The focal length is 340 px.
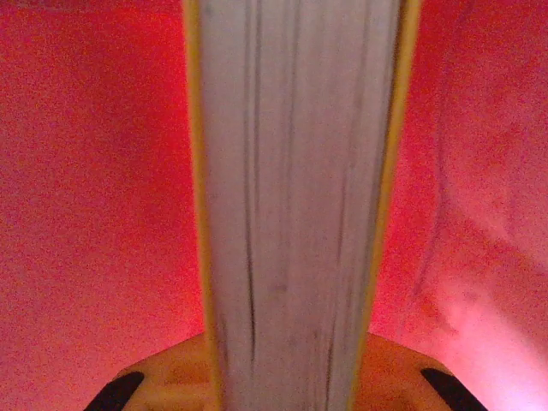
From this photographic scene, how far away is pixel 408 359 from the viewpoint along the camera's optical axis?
6.6 cm

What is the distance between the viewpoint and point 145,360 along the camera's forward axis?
0.067 meters

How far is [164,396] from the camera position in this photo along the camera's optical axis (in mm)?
57

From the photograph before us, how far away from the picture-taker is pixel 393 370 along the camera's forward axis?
6.3cm

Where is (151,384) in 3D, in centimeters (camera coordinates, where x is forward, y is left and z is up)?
(5.9, 2.2, -3.2)

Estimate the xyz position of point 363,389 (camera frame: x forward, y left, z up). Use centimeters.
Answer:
(5.8, -1.5, -3.2)

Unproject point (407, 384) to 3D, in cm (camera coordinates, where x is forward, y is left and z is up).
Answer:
(5.8, -2.3, -3.1)

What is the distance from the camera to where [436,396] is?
0.054m

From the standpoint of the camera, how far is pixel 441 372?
2.40 inches

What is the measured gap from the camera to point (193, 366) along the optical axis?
0.068 meters

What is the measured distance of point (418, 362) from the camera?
0.064 metres

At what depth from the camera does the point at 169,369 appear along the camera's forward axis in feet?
0.212
